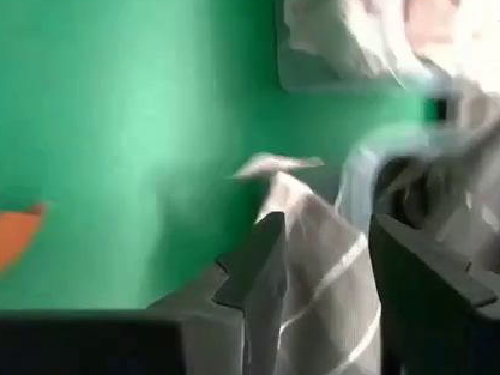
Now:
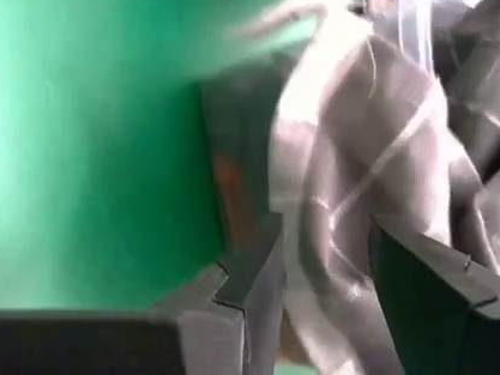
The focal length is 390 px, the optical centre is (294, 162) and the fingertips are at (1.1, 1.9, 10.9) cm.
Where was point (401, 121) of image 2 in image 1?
[329, 264]
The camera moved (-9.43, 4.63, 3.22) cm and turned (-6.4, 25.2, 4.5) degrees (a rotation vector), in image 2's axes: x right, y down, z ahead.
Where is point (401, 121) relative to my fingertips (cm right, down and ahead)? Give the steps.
In image 1: (329, 264)
Lens distortion: small
Corrected for the turn = (329, 264) rotated by (6.4, -25.2, -4.5) degrees = (159, 226)
Shift in x = 159 − 401 = -242 px
Pixels from centre = 159 − 294 = -135 px
Depth = (focal length × move right − pixels from centre × move ahead) ÷ shift = (390 × (-9.43) − (-135) × 3.22) ÷ (-242) = (-3677.7 − (-434.7)) ÷ (-242) = -3243 ÷ (-242) = 13.4 cm
Right of the camera = (x − centre x) × depth ÷ focal length = (401 − 294) × 13.4 ÷ 390 = 3.7 cm
Down from the camera = (y − centre y) × depth ÷ focal length = (121 − 162) × 13.4 ÷ 390 = -1.4 cm
Offset = (right, down, depth) − fingertips = (3.7, -1.4, 13.4) − (1.1, 1.9, 10.9) = (2.6, -3.3, 2.5) cm
Between the fingers? no
